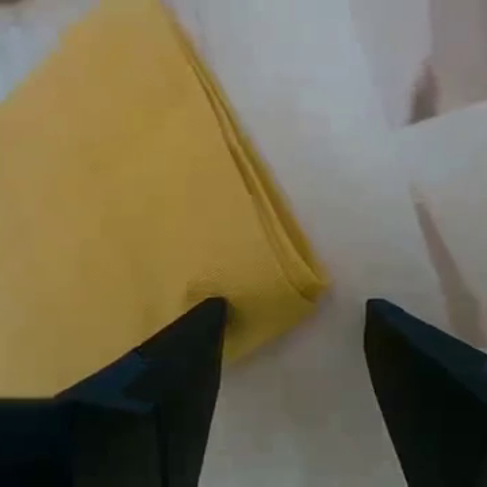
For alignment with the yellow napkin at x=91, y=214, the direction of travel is left.
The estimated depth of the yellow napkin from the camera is 5 in.
